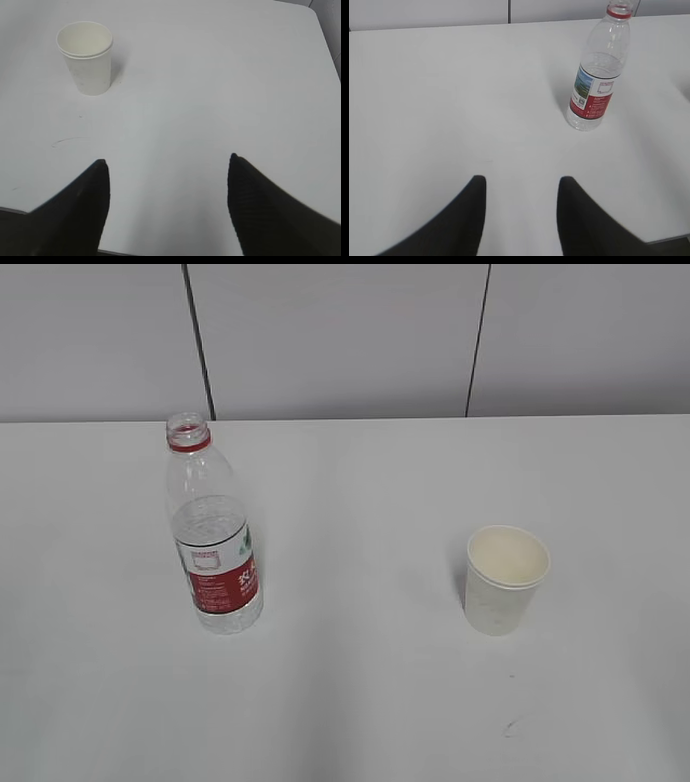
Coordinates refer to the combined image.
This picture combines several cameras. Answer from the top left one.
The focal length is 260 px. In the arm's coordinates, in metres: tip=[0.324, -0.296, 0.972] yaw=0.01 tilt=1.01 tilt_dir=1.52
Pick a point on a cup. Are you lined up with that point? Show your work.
Cup: at (86, 57)
Spot straight below the gripper: (148, 242)
Offset right in the image ≈ -0.088 m
Offset up in the image ≈ 0.208 m
Image right, in the arm's axes = (cos(yaw), sin(yaw)) = (cos(0.01), sin(0.01)) = (1.000, 0.010)
Image up, in the arm's axes = (-sin(yaw), cos(yaw)) = (-0.010, 1.000)
Move = offset right × image right + offset up × image up = -0.088 × (1.000, 0.010) + 0.208 × (-0.010, 1.000) = (-0.090, 0.207) m
Target = tip + move = (0.324, -0.296) + (-0.090, 0.207) = (0.234, -0.089) m
Distance to move = √((-0.090)² + 0.207²) = 0.226 m
Lined up (within 0.02 m)? 0.226 ≥ 0.02, so no
